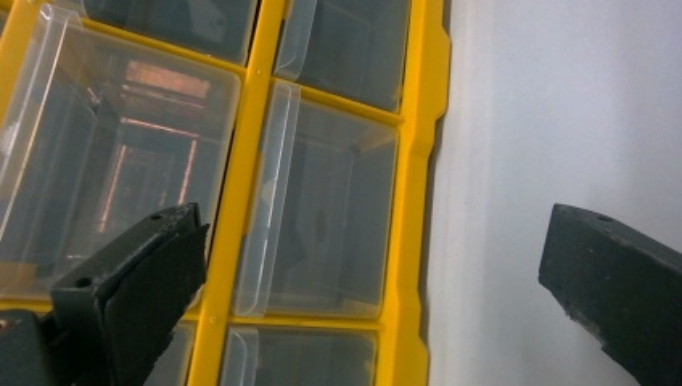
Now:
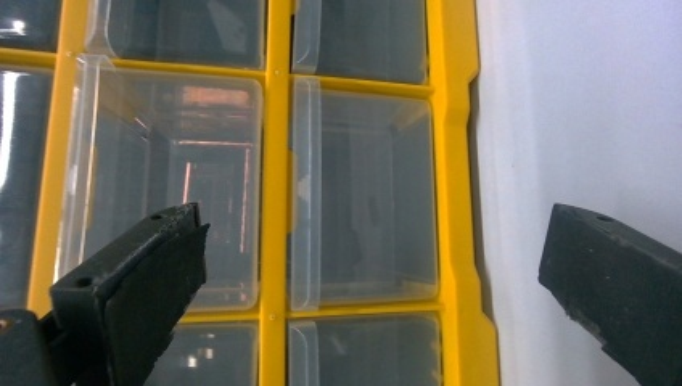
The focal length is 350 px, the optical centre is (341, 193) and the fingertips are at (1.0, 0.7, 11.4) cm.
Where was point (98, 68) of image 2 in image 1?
[66, 24]
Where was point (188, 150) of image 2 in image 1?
[130, 132]
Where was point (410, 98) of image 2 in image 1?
[380, 124]
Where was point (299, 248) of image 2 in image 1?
[254, 252]
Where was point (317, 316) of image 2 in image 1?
[261, 323]
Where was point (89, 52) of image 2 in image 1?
[56, 4]
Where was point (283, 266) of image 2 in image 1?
[234, 268]
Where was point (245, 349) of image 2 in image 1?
[177, 351]
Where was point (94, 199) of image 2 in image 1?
[29, 164]
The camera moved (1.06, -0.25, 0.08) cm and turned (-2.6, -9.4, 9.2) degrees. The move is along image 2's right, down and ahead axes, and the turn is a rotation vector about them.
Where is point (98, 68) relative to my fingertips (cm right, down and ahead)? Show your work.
Same point in image 1: (66, 24)
Lens distortion: small
Corrected for the turn = (66, 24) rotated by (2.6, 9.4, -9.2) degrees = (123, 62)
Shift in x = 123 - 98 = 25 px
Pixels from centre = 123 - 341 = -218 px
Depth = (focal length * move right - pixels from centre * move ahead) / shift = (350 * 1.06 - (-218) * 0.08) / 25 = (371 - (-17.44)) / 25 = 388.44 / 25 = 15.5 cm
Right of the camera ≈ -10.9 cm
Down from the camera ≈ -5.6 cm
Offset = (right, down, depth) - fingertips = (-10.9, -5.6, 15.5) - (1.0, 0.7, 11.4) = (-11.9, -6.3, 4.1) cm
Is that point where the fingertips would close? no
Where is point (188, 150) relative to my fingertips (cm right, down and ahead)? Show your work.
Same point in image 1: (130, 132)
Lens distortion: small
Corrected for the turn = (130, 132) rotated by (2.6, 9.4, -9.2) degrees = (193, 149)
Shift in x = 193 - 188 = 5 px, too small to triangulate
Estimated depth ≈ 17.1 cm
Right of the camera = (x - centre x) * depth / focal length = (188 - 341) * 17.1 / 350 = -7.5 cm
Down from the camera = (y - centre y) * depth / focal length = (150 - 193) * 17.1 / 350 = -2.1 cm
Offset = (right, down, depth) - fingertips = (-7.5, -2.1, 17.1) - (1.0, 0.7, 11.4) = (-8.5, -2.8, 5.7) cm
Is that point where the fingertips would close? no
